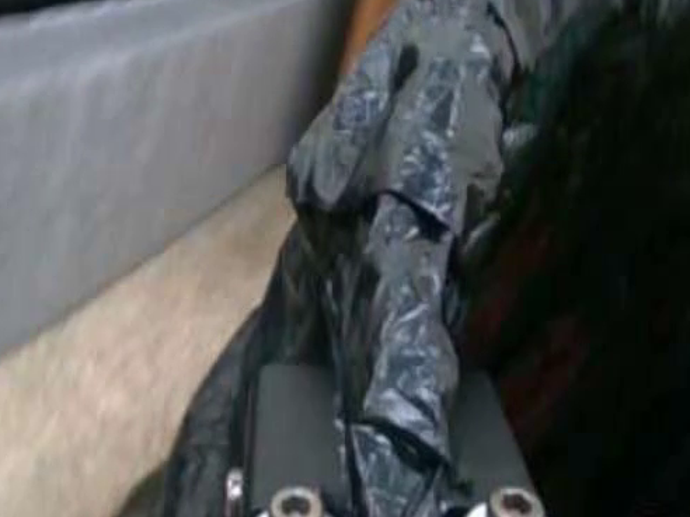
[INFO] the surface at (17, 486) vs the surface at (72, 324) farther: The surface at (72, 324)
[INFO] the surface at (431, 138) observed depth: 11.9 centimetres
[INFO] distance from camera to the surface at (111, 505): 45.8 centimetres
